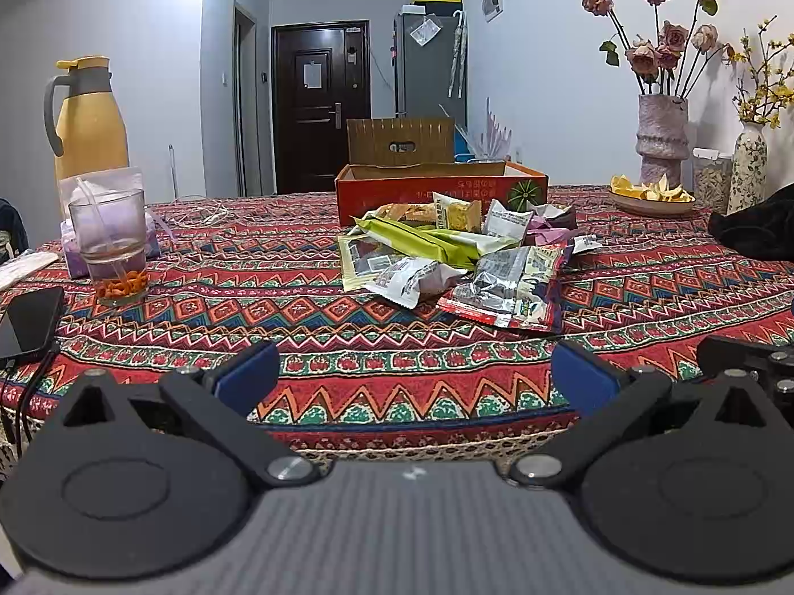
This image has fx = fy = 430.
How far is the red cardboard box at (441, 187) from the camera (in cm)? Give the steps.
True span ≈ 31.7 cm
Edge pixels: (337, 196), (547, 178)
Span in the image = sqrt((547 - 337)^2 + (196 - 178)^2) = 211 px
Distance from the camera = focal length * true span / span in the image = 430 * 31.7 / 211 = 64.6 cm
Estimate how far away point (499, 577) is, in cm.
3.7
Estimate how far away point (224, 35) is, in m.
2.918
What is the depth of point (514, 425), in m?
0.208
